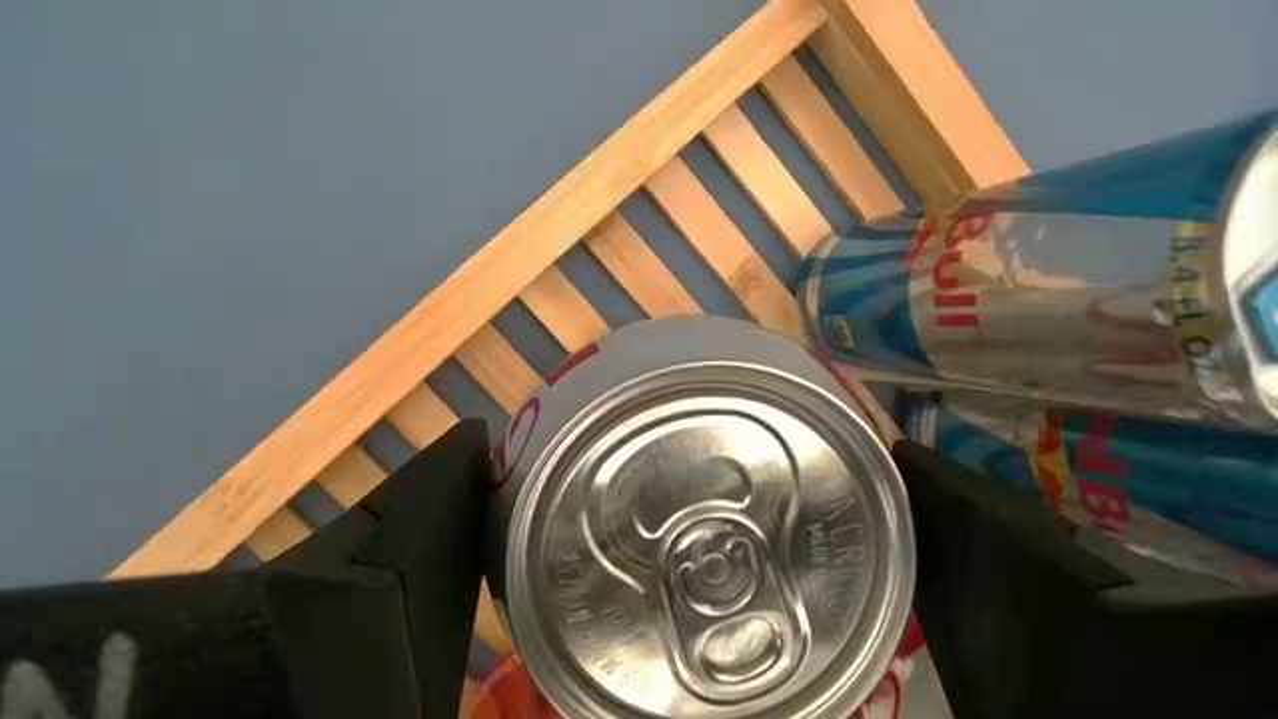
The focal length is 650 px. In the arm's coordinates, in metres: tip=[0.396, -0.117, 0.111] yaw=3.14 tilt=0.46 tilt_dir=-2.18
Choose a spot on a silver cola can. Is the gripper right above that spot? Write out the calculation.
Silver cola can: pixel (703, 532)
Spot straight below the gripper: (711, 475)
Gap right in the image: about -0.003 m
Gap up in the image: about -0.009 m
Image right, in the arm's axes = (cos(yaw), sin(yaw)) = (cos(3.14), sin(3.14)) = (-1.000, 0.002)
Image up, in the arm's axes = (-sin(yaw), cos(yaw)) = (-0.002, -1.000)
Move = gap right * image right + gap up * image up = -0.003 * (-1.000, 0.002) + (-0.009) * (-0.002, -1.000) = (0.003, 0.009) m
Goal = tip + move = (0.396, -0.117) + (0.003, 0.009) = (0.399, -0.108) m
Distance to move = sqrt(0.003^2 + 0.009^2) = 0.009 m
Lined up (within 0.02 m)? 0.009 < 0.02, so yes
